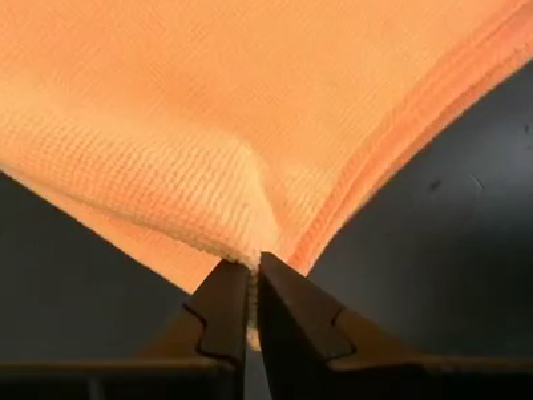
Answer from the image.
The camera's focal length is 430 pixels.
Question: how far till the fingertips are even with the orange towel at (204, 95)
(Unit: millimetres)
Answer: 40 mm

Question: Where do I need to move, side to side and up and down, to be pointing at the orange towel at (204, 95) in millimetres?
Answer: left by 13 mm, up by 40 mm

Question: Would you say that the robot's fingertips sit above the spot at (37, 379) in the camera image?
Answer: yes

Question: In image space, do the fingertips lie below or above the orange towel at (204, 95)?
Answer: below

